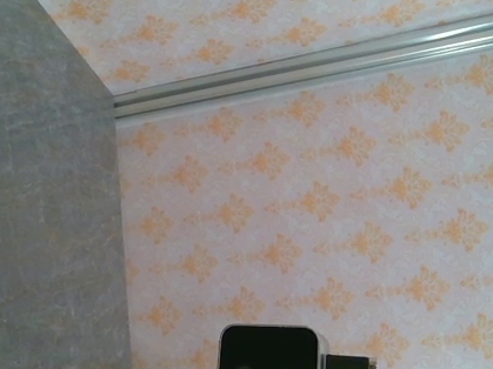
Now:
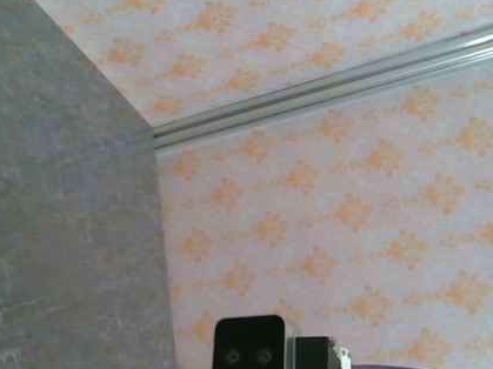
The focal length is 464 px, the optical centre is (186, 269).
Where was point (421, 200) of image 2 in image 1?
[389, 193]
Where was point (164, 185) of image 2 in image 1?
[122, 159]
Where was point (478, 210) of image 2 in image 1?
[443, 207]
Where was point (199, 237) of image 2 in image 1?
[158, 218]
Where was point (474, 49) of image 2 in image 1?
[450, 41]
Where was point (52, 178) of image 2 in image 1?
[0, 147]
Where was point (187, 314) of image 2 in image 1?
[143, 299]
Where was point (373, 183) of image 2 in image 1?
[342, 172]
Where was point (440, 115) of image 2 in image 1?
[412, 106]
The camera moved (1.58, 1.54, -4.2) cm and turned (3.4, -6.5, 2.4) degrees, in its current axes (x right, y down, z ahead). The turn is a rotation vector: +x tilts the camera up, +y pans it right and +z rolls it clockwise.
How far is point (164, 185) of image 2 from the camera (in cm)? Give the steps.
Same point in image 1: (122, 159)
Lens distortion: small
With the camera's turn undone = (122, 159) rotated by (-3.4, 6.5, -2.4) degrees = (172, 190)
Disparity in x = 172 - 164 = 8 px, too small to triangulate
Estimated depth ≈ 80.7 cm
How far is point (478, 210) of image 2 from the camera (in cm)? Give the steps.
Same point in image 1: (443, 207)
Lens distortion: small
With the camera's turn undone = (443, 207) rotated by (-3.4, 6.5, -2.4) degrees = (512, 219)
Disparity in x = 512 - 478 = 34 px
Pixels from centre = 512 - 186 = 326 px
Depth = (focal length · move right - pixels from centre · move ahead) / disparity = (464 · 1.58 - 326 · (-4.2)) / 34 = (733.12 - (-1369.2)) / 34 = 2102.32 / 34 = 61.8 cm
